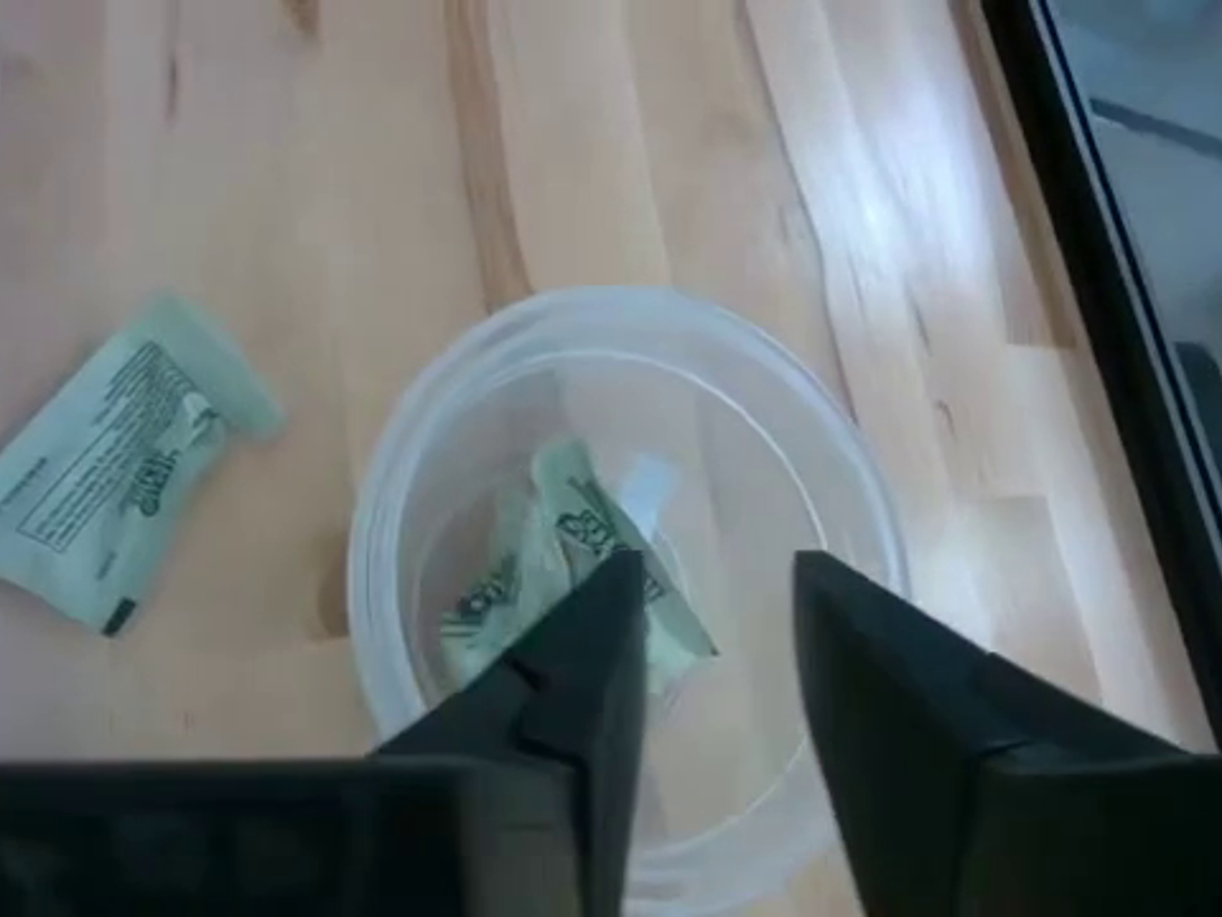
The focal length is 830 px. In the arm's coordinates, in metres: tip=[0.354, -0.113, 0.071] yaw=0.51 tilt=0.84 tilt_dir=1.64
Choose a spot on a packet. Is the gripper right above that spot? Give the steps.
Packet: at (62, 520)
Where the gripper would land: (543, 667)
Offset right in the image ≈ -0.091 m
Offset up in the image ≈ 0.019 m
Image right, in the arm's axes = (cos(yaw), sin(yaw)) = (cos(0.51), sin(0.51)) = (0.873, 0.488)
Image up, in the arm's axes = (-sin(yaw), cos(yaw)) = (-0.488, 0.873)
Move = offset right × image right + offset up × image up = -0.091 × (0.873, 0.488) + 0.019 × (-0.488, 0.873) = (-0.089, -0.028) m
Goal = tip + move = (0.354, -0.113) + (-0.089, -0.028) = (0.265, -0.141) m
Length of the move = √((-0.089)² + (-0.028)²) = 0.093 m
Lined up (within 0.02 m)? 0.093 ≥ 0.02, so no
